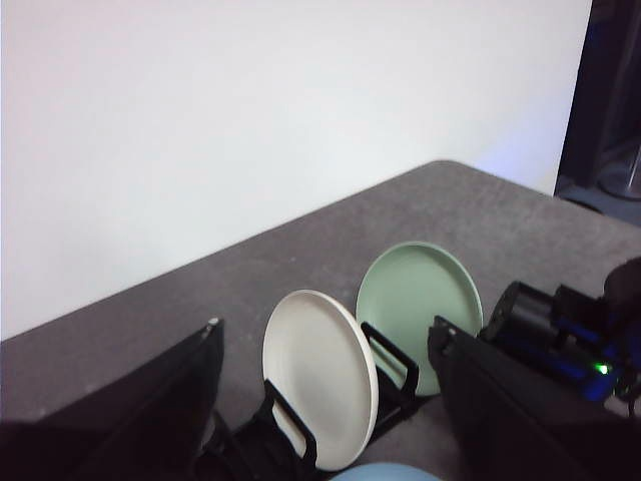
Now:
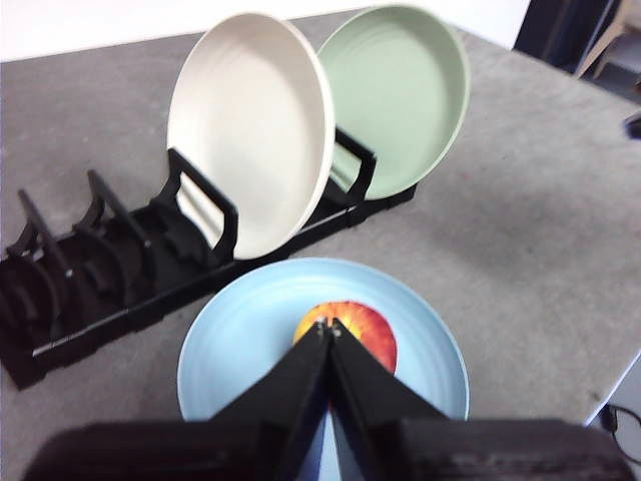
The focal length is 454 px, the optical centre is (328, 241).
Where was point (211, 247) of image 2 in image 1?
[300, 456]
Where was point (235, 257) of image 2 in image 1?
[318, 467]
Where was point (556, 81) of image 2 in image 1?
[590, 225]
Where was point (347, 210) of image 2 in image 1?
[401, 408]
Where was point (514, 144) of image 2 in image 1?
hidden
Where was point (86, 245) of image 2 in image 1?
[213, 461]
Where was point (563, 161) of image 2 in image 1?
hidden
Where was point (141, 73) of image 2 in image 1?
[238, 278]
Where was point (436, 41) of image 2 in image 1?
[454, 269]
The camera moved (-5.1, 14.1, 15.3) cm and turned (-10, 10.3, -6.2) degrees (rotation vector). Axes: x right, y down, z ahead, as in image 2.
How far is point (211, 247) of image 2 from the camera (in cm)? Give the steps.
In image 1: (300, 456)
Lens distortion: small
Without the rotation = (300, 456) rotated by (10, -10.3, 6.2) degrees = (202, 362)
Disparity in y = 362 − 247 = 115 px
Pixels from centre = 362 − 241 = 121 px
Depth = (focal length × move down − pixels from centre × move ahead) / disparity = (454 × 14.1 − 121 × 15.3) / 115 = (6401.4 − 1851.3) / 115 = 4550.1 / 115 = 39.6 cm
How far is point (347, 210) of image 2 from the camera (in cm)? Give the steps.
In image 1: (401, 408)
Lens distortion: small
Without the rotation = (401, 408) rotated by (10, -10.3, 6.2) degrees = (304, 324)
Disparity in y = 324 − 210 = 114 px
Pixels from centre = 324 − 241 = 83 px
Depth = (focal length × move down − pixels from centre × move ahead) / disparity = (454 × 14.1 − 83 × 15.3) / 114 = (6401.4 − 1269.9) / 114 = 5131.5 / 114 = 45.0 cm
